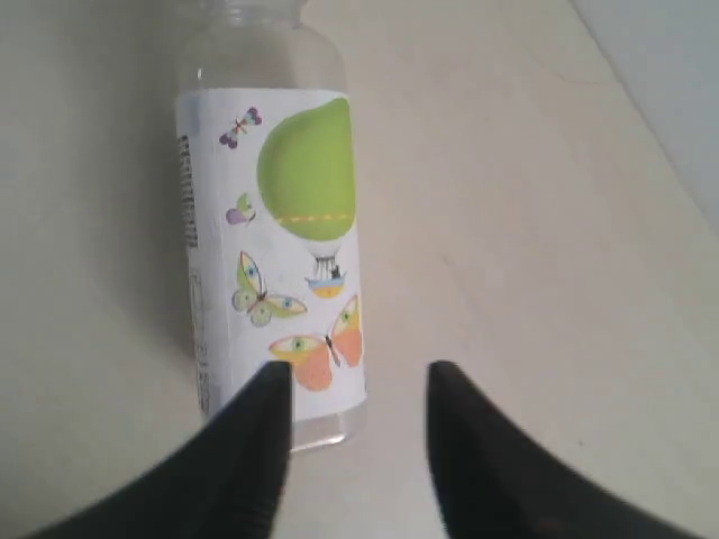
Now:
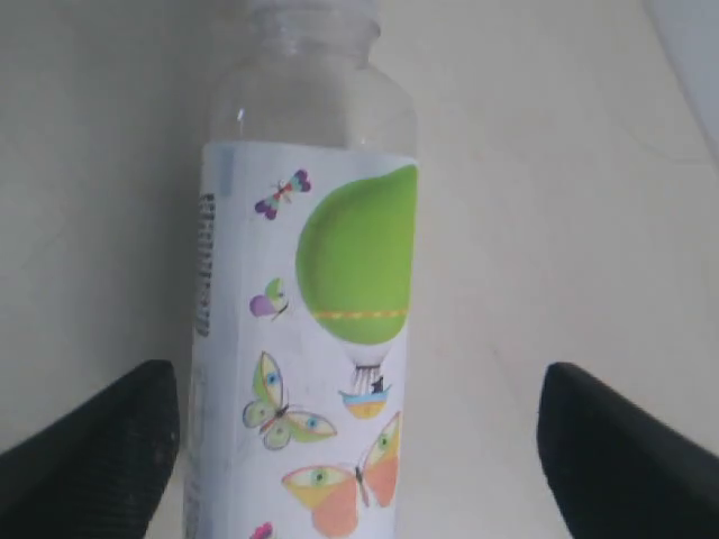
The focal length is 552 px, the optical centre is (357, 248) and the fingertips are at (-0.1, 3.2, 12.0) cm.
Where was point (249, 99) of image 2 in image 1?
[206, 59]
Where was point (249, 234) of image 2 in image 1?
[218, 161]
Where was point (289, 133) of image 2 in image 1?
[241, 81]
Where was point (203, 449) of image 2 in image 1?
[206, 334]
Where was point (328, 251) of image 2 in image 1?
[282, 170]
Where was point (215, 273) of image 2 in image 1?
[196, 196]
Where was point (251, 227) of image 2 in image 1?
[218, 156]
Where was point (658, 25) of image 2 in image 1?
out of view
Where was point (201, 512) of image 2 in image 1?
[210, 381]
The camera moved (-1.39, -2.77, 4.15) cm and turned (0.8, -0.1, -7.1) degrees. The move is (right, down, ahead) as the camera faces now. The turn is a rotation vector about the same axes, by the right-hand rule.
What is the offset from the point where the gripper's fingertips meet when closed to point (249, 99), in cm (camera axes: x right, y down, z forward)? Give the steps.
Match in image 1: (206, 59)
Lens distortion: small
With the camera's turn undone = (206, 59) rotated by (-0.8, 0.1, 7.1) degrees = (232, 51)
Shift in y = 51 - 99 = -48 px
Pixels from centre = 51 - 248 = -197 px
Depth = (focal length * move down - pixels from centre * move ahead) / shift = (552 * (-2.77) - (-197) * 4.15) / (-48) = (-1529.04 - (-817.55)) / (-48) = -711.49 / (-48) = 14.8 cm
Right of the camera = (x - centre x) * depth / focal length = (249 - 357) * 14.8 / 552 = -2.9 cm
Down from the camera = (y - centre y) * depth / focal length = (99 - 248) * 14.8 / 552 = -4.0 cm
From the fingertips = (right, down, depth) - fingertips = (-2.9, -4.0, 14.8) - (-0.1, 3.2, 12.0) = (-2.8, -7.2, 2.8) cm
Between the fingers? no
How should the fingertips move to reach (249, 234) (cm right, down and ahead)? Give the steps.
Match in image 1: (218, 161)
Lens distortion: small
With the camera's turn undone = (218, 161) rotated by (-0.8, 0.1, 7.1) degrees = (231, 153)
Shift in y = 153 - 234 = -81 px
Pixels from centre = 153 - 248 = -95 px
Depth = (focal length * move down - pixels from centre * move ahead) / shift = (552 * (-2.77) - (-95) * 4.15) / (-81) = (-1529.04 - (-394.25)) / (-81) = -1134.79 / (-81) = 14.0 cm
Right of the camera = (x - centre x) * depth / focal length = (249 - 357) * 14.0 / 552 = -2.7 cm
Down from the camera = (y - centre y) * depth / focal length = (234 - 248) * 14.0 / 552 = -0.4 cm
From the fingertips = (right, down, depth) - fingertips = (-2.7, -0.4, 14.0) - (-0.1, 3.2, 12.0) = (-2.6, -3.6, 2.0) cm
Between the fingers? no
